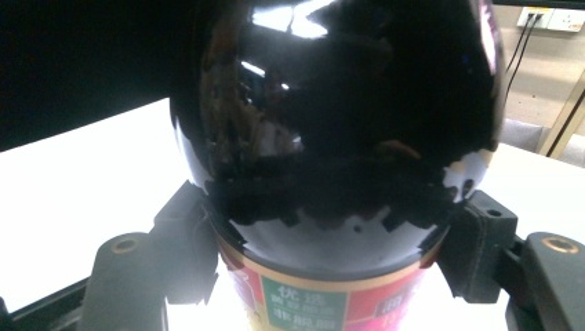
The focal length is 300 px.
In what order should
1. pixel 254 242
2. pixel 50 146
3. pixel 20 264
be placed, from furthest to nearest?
pixel 50 146, pixel 20 264, pixel 254 242

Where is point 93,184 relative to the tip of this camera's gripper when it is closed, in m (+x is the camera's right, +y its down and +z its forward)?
(-0.202, 0.012, 0.177)

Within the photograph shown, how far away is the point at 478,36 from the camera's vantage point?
4.3 cm

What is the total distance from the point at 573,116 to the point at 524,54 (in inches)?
11.47

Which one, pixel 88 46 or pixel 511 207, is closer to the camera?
pixel 511 207

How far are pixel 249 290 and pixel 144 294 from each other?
28 millimetres

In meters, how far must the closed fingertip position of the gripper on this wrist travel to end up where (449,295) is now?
0.137

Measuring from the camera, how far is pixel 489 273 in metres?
0.071

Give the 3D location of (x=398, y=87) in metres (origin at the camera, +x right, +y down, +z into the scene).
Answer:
(0.015, -0.011, 0.041)

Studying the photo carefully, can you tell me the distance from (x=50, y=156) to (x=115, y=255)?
14.19 inches

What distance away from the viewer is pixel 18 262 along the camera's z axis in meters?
0.218

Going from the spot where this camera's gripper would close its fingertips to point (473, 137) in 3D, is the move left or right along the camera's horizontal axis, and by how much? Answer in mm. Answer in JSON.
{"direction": "right", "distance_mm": 20}

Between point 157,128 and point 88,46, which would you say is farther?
point 88,46

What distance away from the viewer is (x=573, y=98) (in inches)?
42.39

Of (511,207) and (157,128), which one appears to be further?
(157,128)

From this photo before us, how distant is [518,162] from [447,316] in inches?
9.09

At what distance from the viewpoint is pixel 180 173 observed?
0.298 m

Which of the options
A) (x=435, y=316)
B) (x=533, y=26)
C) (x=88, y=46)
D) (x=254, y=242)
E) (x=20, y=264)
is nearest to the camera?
(x=254, y=242)

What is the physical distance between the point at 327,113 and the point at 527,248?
5.4 centimetres

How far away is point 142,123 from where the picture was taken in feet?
1.271

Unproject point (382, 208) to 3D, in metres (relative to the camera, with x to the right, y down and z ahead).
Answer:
(0.015, 0.007, 0.048)

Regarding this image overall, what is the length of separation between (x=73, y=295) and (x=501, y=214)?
94mm

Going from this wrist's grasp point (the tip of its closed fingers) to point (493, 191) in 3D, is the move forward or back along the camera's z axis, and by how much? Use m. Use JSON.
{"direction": "forward", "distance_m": 0.145}

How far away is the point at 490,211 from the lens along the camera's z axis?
2.79 inches

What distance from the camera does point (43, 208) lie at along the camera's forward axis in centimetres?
26.3

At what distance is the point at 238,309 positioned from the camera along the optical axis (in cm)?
18.3

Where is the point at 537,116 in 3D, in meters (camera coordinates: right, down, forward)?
(0.965, -0.191, 1.170)
